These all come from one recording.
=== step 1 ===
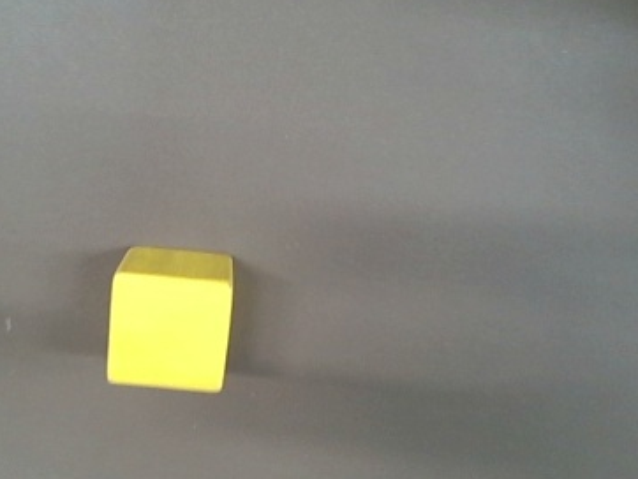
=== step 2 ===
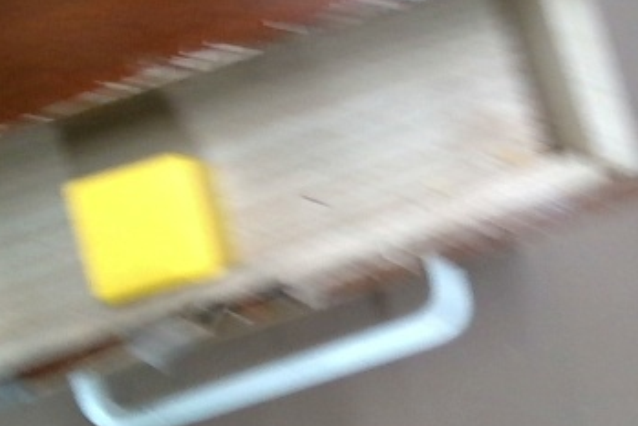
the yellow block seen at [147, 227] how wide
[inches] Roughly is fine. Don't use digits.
Two inches.

